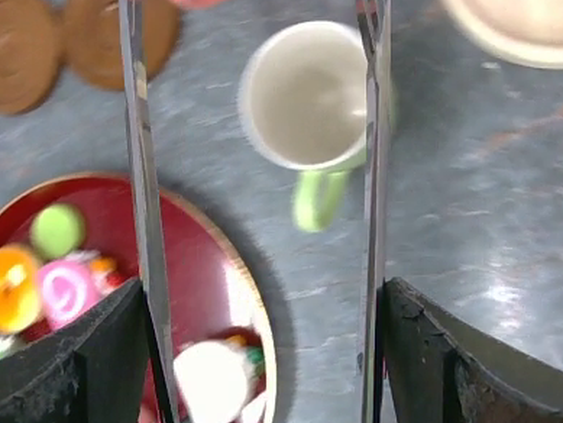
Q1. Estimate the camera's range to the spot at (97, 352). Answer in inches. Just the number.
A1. 4.0

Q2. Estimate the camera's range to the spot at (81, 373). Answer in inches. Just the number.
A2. 3.6

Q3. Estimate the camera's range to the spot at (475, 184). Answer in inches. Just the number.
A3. 15.2

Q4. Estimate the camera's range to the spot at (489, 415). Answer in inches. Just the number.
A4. 3.0

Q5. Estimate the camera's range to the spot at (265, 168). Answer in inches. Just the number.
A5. 16.9

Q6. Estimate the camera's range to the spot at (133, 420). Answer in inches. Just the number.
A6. 5.0

